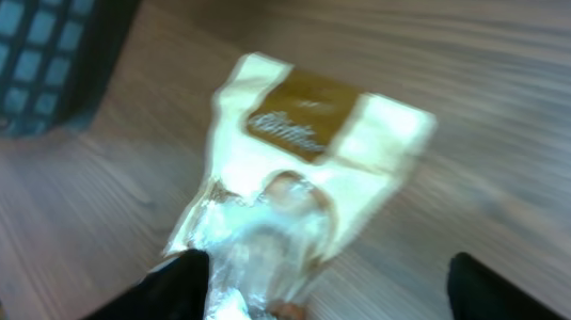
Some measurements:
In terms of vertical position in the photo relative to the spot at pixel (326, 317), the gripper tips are further up.
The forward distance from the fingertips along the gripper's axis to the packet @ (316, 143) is 5.0 in.
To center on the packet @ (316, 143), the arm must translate left.
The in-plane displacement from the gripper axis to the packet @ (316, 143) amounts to 0.4 in to the left and 0.8 in down.
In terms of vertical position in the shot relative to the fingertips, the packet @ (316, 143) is further up.
